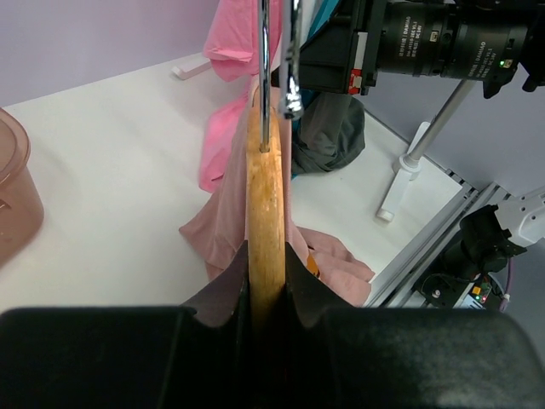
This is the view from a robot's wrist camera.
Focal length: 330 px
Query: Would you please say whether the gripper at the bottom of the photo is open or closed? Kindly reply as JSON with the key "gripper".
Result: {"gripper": "closed"}
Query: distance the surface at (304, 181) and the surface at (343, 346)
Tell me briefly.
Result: Roughly 64.3 centimeters in a straight line.
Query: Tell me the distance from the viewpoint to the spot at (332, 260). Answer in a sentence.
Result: The depth is 53.1 centimeters.
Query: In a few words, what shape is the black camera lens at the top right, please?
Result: Roughly cylindrical
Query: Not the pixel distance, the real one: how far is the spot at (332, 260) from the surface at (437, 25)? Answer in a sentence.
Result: I'd say 35.7 centimeters.
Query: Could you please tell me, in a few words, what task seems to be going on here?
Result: Handling or sorting cloth items
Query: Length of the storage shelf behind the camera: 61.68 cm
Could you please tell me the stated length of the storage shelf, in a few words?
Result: 61.68 cm
